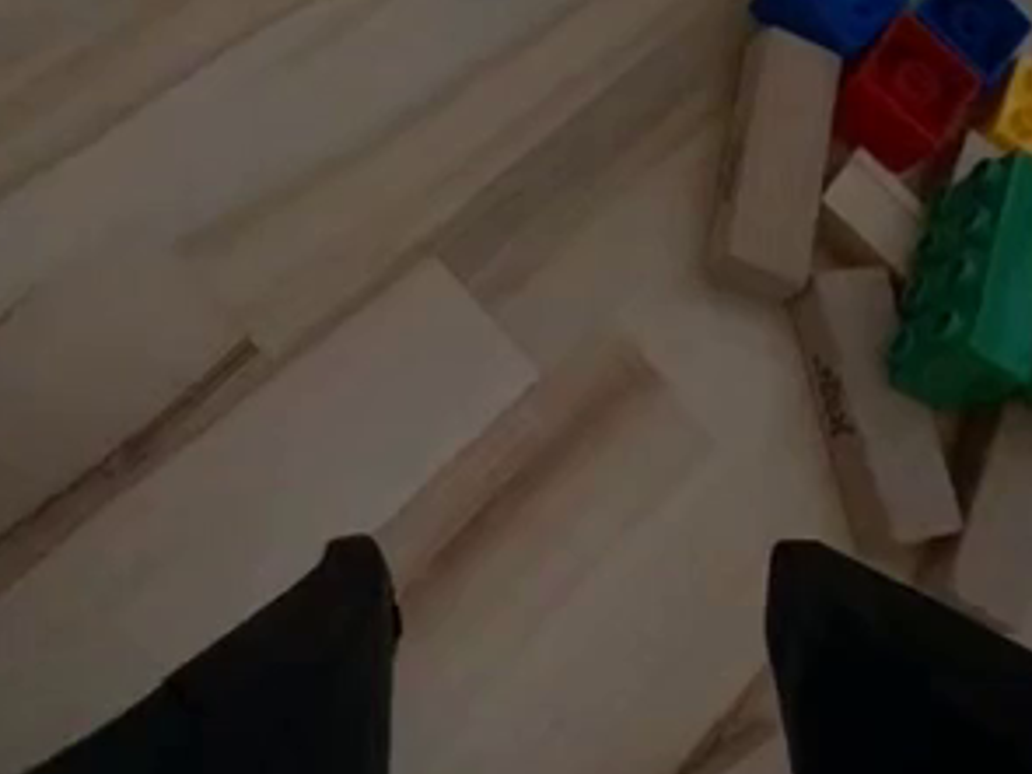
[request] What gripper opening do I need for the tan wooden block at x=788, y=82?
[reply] 2.8 cm wide.
